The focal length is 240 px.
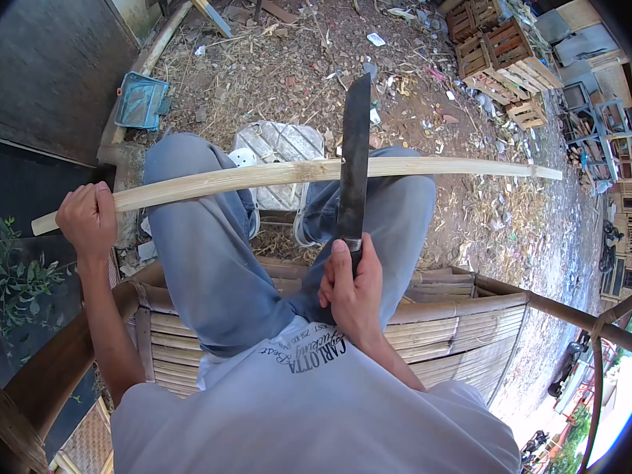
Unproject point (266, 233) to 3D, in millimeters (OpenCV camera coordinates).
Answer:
(-227, -16, 1109)

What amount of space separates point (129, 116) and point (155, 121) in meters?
0.16

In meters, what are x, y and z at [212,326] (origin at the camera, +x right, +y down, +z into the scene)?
(-0.136, 0.119, 0.285)

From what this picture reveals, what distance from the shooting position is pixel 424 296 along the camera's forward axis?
1.06 meters

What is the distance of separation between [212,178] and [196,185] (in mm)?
18

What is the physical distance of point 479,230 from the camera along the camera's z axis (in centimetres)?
143.2

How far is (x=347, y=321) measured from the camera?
24.9cm

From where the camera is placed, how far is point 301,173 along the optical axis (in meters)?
0.24

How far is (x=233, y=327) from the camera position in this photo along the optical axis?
1.023 feet

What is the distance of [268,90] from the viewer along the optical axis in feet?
3.57

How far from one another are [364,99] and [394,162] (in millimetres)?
84

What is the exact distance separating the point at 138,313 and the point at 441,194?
1.57 meters

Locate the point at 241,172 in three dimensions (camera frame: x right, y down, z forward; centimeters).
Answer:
(-7.4, -6.5, 23.1)

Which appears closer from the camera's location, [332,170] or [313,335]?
[332,170]

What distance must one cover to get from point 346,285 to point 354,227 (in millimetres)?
64

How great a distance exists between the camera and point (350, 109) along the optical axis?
0.772ft

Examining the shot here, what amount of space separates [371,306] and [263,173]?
0.590ft

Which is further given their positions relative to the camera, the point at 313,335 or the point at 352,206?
the point at 313,335

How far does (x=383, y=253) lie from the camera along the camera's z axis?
31.6 centimetres

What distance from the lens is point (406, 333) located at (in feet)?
2.00
